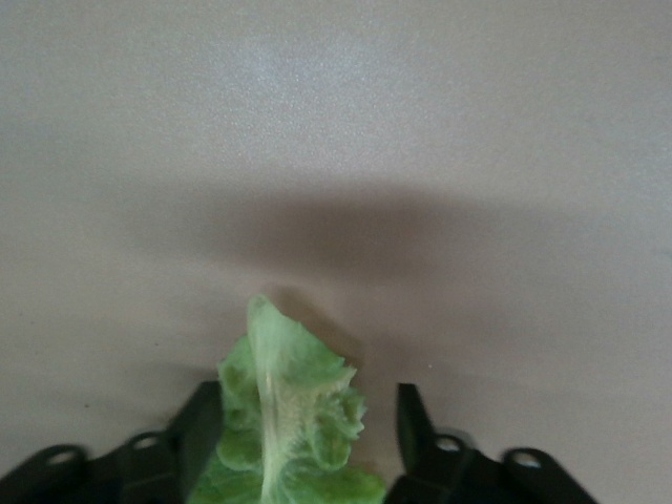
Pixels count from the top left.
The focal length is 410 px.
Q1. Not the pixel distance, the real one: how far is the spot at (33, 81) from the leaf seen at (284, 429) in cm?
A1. 15.8 cm.

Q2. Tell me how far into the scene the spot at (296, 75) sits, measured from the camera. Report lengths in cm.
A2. 14.5 cm.

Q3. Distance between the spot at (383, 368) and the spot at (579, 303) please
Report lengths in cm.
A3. 8.2 cm.

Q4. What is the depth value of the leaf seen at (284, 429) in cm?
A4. 15.3 cm.

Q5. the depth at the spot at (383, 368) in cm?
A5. 16.8 cm.

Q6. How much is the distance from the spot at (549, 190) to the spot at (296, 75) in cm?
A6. 10.3 cm.

